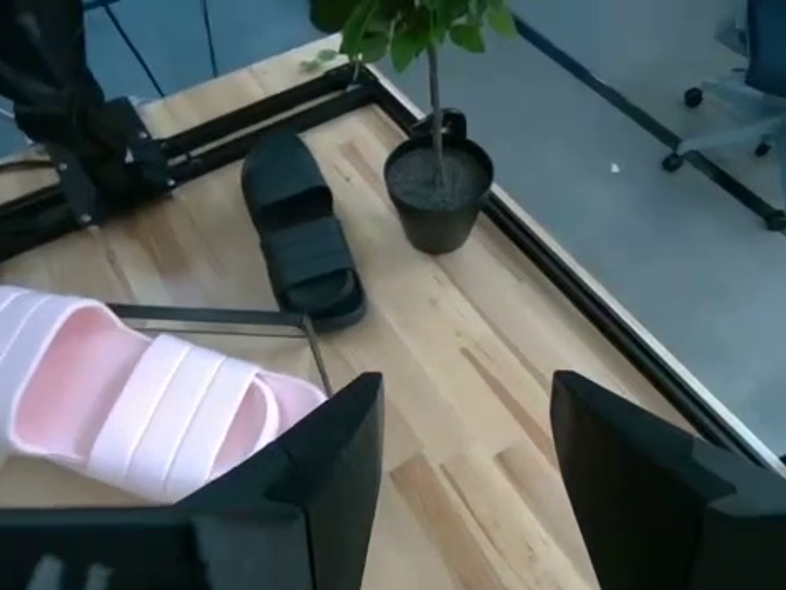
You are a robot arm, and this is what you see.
- How far does the pink slide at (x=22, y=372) sit from the gripper fingertips? I need it in cm. No need to be exact.
- 31 cm in a straight line.
